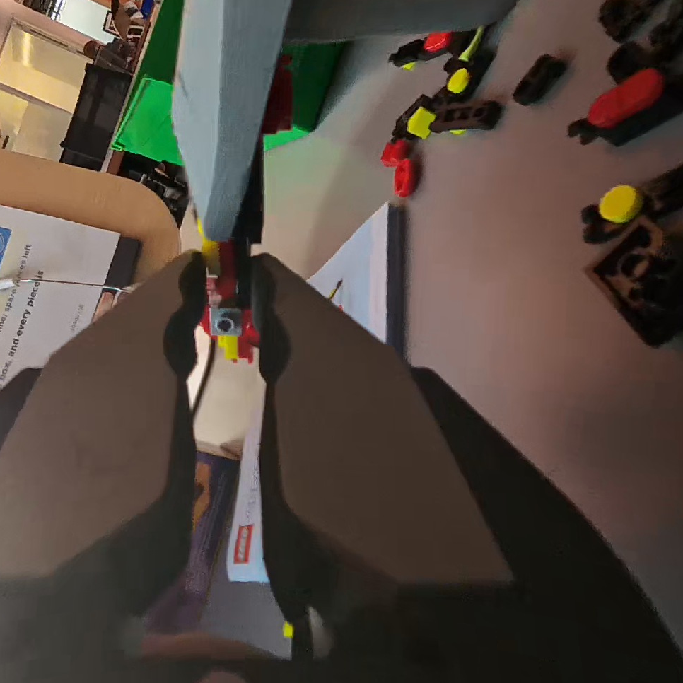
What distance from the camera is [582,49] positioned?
17.0cm

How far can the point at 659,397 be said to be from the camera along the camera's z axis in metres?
0.124

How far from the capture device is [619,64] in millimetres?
152

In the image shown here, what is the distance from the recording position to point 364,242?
0.232 meters

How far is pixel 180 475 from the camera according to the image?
0.075 metres

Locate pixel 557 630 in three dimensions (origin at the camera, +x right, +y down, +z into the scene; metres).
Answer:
(0.021, 0.030, 0.067)

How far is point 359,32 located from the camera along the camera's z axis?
9.8 cm

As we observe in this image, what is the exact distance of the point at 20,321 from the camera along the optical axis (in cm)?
30.5

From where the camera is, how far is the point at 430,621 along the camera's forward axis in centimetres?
6.5

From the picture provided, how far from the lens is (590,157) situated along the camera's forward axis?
0.511ft

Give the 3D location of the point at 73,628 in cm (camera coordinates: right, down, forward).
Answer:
(-2.8, 3.0, 5.6)
